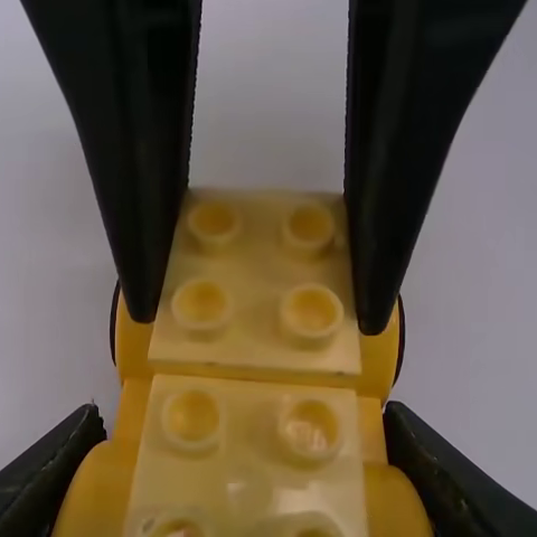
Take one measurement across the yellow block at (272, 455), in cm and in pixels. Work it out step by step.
True size ~ 3.0 cm
Edge pixels: (138, 455), (360, 455)
Apparent size = 360 - 138 = 222 px
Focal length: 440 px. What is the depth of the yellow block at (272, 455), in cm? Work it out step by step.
Depth = focal length * true size / apparent size = 440 * 3.0 / 222 = 5.9 cm
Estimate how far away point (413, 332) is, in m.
0.12
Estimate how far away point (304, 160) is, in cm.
16.2
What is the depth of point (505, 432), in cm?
10.3
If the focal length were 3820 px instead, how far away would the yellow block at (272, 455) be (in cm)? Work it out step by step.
Depth = focal length * true size / apparent size = 3820 * 3.0 / 222 = 51.6 cm
